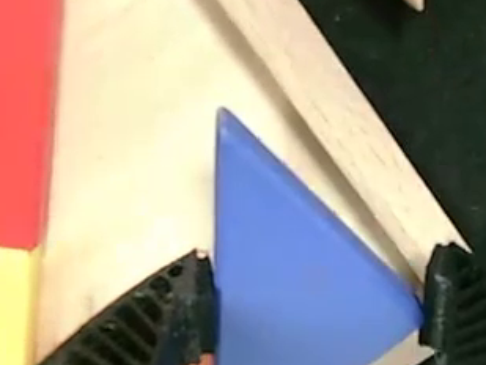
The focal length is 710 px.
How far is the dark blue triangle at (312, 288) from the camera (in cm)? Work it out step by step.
True size ~ 3.4 cm
Edge pixels: (215, 288), (410, 289)
Size in the image = sqrt((410 - 215)**2 + (289 - 288)**2) = 195 px
Distance = focal length * true size / size in the image = 710 * 3.4 / 195 = 12.4 cm
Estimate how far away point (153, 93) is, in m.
0.125
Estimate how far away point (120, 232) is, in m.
0.134
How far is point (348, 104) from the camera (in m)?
0.127
